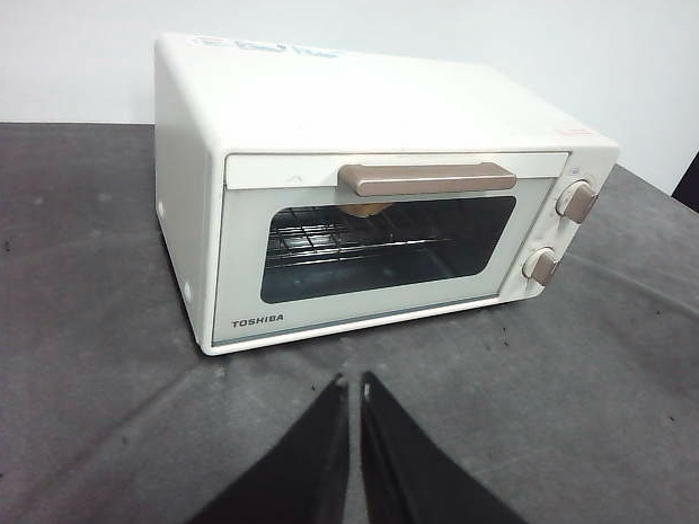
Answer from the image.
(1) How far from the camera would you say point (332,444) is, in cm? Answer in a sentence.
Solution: Looking through the camera, point (332,444) is about 8.7 cm away.
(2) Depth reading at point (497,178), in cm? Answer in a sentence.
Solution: The depth of point (497,178) is 36.9 cm.
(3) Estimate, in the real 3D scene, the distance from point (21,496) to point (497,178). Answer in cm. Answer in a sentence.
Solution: As the crow flies, point (21,496) to point (497,178) is 37.0 cm.
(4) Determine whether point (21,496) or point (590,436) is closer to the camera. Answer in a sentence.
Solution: Of point (590,436) and point (21,496), the one nearer the lens is point (21,496).
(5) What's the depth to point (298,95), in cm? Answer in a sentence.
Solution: Relative to the camera, point (298,95) sits at a depth of 37.9 cm.
